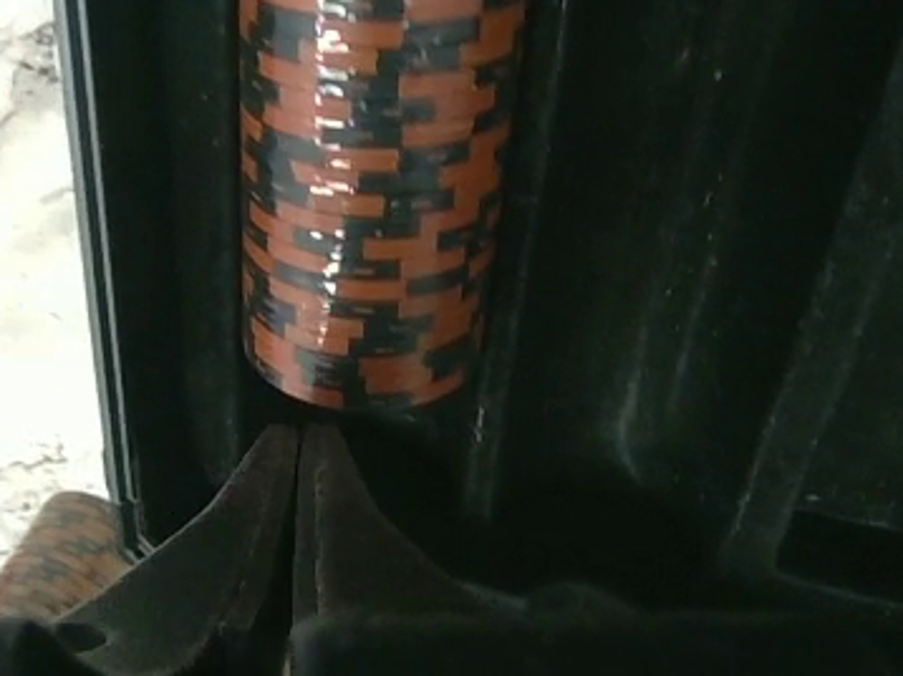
Q: Can you tell me the distance from the gripper's fingers to the black case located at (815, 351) in cm? Roughly is fine.
A: 8
Q: To center the gripper on the brown-red poker chip roll located at (377, 122), go left or right?
A: right
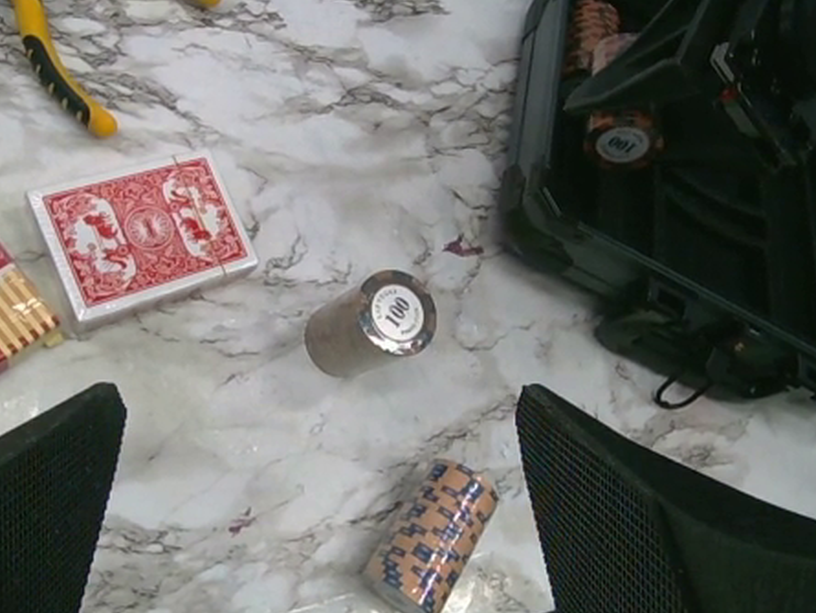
Q: Can you tell me the distance from the gripper's fingers to the black case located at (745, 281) in cm? Roughly is fine.
A: 44
Q: To center the gripper on the red-backed card deck located at (138, 235), go left or right?
A: left
